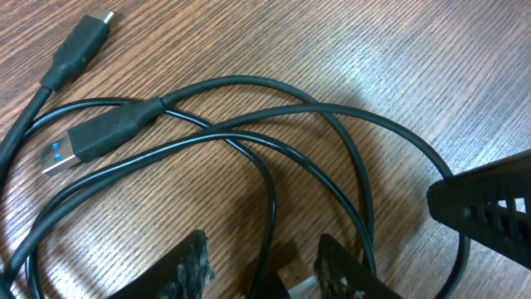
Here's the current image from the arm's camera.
- the silver USB plug located at (60, 159) breadth: 1.3cm.
- depth reading for the silver USB plug located at (60, 159): 10.2cm.
